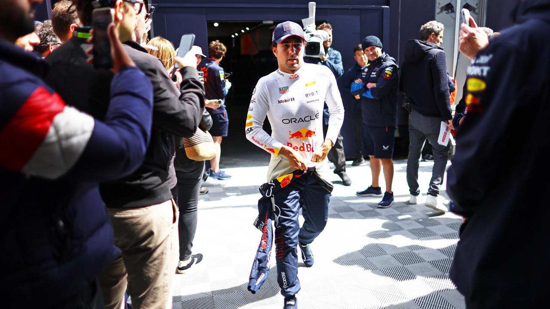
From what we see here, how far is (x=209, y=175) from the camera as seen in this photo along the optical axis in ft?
20.1

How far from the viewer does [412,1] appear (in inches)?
285

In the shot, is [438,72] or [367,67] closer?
[438,72]

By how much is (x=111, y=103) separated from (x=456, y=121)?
2.86 meters

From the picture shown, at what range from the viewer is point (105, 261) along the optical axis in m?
1.19

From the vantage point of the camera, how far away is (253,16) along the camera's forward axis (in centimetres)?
670

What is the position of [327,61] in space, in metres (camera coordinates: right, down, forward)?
(0.78, -1.38, 5.95)

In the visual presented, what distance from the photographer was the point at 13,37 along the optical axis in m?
1.04

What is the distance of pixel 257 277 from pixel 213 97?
344 cm

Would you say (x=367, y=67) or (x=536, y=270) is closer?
(x=536, y=270)

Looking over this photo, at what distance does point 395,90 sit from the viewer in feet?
16.5

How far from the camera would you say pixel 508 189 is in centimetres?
117

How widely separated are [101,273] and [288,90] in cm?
162

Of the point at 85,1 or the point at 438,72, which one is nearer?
the point at 85,1

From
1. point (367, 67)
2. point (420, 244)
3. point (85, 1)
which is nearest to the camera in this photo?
point (85, 1)

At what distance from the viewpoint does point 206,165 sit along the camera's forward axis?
6.13 metres

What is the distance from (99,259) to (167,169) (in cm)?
64

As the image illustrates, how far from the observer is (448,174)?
1322 millimetres

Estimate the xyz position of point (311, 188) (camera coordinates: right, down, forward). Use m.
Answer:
(0.25, 0.24, 2.79)

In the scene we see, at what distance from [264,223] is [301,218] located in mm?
1595

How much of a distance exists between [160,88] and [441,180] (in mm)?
3861

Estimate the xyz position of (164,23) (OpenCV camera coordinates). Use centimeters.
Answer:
(-174, -206, 632)

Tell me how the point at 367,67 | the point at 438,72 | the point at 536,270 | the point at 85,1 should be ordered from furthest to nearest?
the point at 367,67 → the point at 438,72 → the point at 85,1 → the point at 536,270
